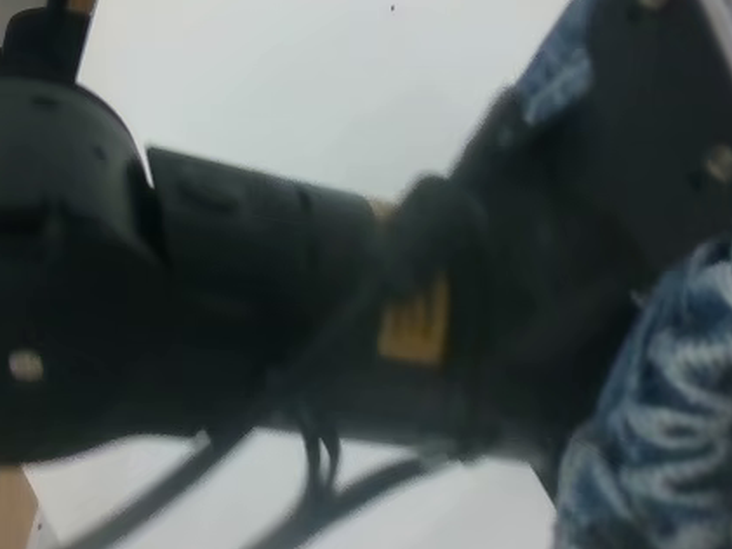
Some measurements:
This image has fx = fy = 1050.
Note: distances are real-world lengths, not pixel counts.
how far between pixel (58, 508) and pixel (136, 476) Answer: 13.2 cm.
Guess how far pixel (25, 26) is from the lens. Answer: 246.4 cm.
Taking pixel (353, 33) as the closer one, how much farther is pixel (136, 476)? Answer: 14.7 cm.
